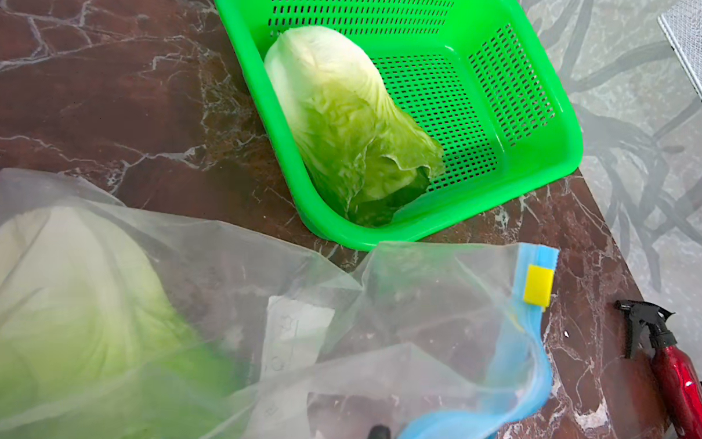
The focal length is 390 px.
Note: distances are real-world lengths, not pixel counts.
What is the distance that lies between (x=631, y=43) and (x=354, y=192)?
532mm

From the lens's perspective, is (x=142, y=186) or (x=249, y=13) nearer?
(x=142, y=186)

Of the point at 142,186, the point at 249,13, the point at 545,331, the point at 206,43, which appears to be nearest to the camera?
the point at 142,186

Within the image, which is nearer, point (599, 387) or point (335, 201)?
point (335, 201)

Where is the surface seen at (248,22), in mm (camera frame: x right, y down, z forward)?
(-90, -168, 375)

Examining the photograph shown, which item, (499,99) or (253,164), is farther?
(499,99)

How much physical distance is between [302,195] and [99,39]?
232mm

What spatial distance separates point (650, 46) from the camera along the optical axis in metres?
0.520

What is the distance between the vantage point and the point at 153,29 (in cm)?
37.9

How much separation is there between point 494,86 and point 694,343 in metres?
0.493

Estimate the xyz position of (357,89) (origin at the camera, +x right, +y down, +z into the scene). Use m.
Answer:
(0.008, -0.097, 0.316)

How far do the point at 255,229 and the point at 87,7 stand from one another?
8.81 inches

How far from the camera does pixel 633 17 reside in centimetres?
53.0

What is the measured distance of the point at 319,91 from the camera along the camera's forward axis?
1.043 feet

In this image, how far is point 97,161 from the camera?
0.325 metres

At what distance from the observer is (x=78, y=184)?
314 mm

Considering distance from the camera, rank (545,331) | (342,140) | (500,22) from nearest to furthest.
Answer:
1. (342,140)
2. (545,331)
3. (500,22)

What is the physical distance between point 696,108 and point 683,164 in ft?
0.243

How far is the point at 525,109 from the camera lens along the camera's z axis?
48.5 cm

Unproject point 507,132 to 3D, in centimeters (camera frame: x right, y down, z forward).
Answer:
(21.5, -11.0, 51.0)

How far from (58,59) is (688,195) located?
0.750 metres

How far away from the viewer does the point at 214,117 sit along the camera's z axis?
374mm

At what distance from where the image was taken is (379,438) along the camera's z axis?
8.7 cm
